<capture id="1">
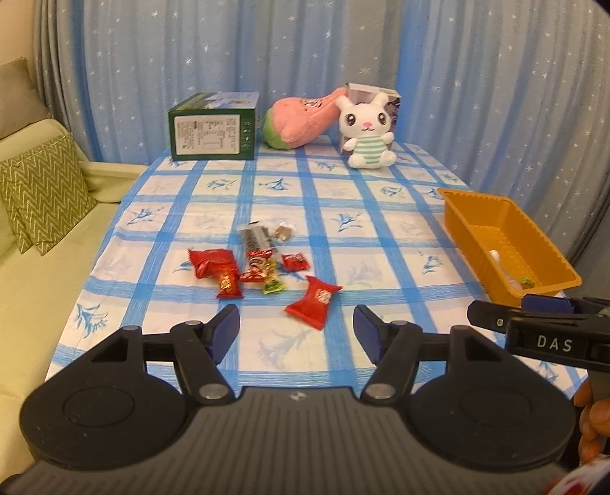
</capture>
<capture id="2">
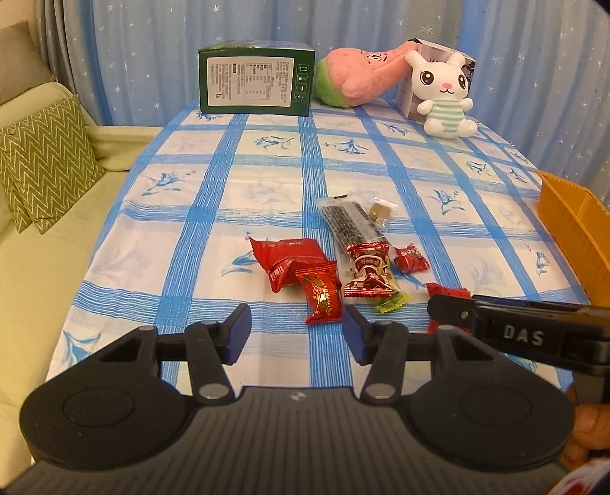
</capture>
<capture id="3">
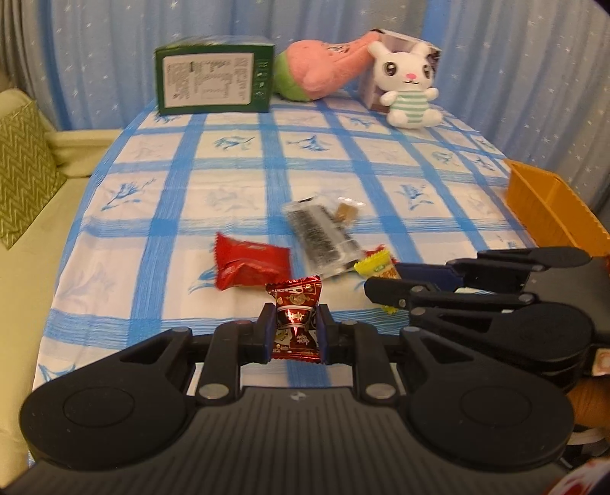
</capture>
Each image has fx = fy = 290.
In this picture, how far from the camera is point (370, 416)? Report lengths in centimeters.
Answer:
5.1 centimeters.
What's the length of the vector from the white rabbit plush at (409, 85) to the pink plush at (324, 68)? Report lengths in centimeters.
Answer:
16.5 centimeters.
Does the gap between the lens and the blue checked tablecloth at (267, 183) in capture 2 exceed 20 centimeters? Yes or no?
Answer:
Yes.
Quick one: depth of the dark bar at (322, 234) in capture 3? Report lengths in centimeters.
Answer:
24.7 centimeters.
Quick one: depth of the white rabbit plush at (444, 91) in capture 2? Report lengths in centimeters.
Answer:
43.7 centimeters.
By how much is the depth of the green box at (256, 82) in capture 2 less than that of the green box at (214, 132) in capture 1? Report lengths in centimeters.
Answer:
15.4 centimeters.
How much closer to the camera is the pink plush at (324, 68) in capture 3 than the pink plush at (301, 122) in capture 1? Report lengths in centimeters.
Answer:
18.7 centimeters.
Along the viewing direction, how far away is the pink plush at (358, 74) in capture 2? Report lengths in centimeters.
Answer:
48.2 centimeters.
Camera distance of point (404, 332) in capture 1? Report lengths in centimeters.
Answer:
8.8 centimeters.
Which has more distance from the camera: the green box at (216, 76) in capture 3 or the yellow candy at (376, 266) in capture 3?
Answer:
The green box.
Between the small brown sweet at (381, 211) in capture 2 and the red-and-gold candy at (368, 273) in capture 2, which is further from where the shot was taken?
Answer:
The small brown sweet.
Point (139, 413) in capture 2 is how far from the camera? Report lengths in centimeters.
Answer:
4.7 centimeters.
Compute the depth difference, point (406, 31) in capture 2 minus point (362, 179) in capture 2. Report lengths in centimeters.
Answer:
21.8 centimeters.
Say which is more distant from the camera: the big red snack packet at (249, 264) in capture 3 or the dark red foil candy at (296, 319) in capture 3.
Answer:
The big red snack packet.
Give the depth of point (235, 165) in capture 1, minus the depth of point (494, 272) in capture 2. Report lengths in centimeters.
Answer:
36.9 centimeters.
